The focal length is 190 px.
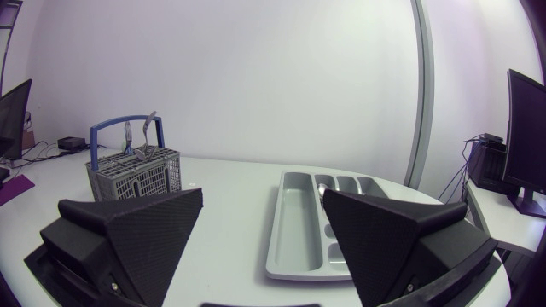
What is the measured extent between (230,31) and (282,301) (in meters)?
0.870

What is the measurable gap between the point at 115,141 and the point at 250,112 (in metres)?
0.766

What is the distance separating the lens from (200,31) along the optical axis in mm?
710

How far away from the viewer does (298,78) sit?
747 mm

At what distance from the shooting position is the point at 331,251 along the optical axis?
0.268 metres

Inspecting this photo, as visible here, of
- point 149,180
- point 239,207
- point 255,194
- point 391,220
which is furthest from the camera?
point 255,194

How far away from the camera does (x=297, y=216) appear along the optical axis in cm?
41.9

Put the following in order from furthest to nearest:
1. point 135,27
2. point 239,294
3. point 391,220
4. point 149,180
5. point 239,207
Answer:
point 135,27 > point 239,207 > point 149,180 > point 239,294 > point 391,220

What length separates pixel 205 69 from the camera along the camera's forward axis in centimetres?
74.9

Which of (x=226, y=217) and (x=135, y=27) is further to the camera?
(x=135, y=27)

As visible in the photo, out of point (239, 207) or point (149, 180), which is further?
point (239, 207)

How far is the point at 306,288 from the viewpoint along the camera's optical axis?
0.220 m

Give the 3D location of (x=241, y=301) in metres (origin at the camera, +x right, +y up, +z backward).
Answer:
(-0.032, -0.211, -0.194)

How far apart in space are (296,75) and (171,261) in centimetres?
77.3

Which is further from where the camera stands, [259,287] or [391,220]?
[259,287]

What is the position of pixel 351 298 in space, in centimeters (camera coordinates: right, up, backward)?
(12.2, -22.2, -18.9)

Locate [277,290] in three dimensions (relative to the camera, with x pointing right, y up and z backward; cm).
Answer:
(1.8, -20.9, -21.8)

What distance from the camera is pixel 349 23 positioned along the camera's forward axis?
26.64 inches

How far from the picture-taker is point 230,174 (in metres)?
0.661

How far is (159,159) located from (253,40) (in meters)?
0.595

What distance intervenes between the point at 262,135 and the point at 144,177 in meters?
0.529

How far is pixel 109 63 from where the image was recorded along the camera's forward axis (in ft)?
2.425

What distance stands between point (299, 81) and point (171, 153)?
0.558m
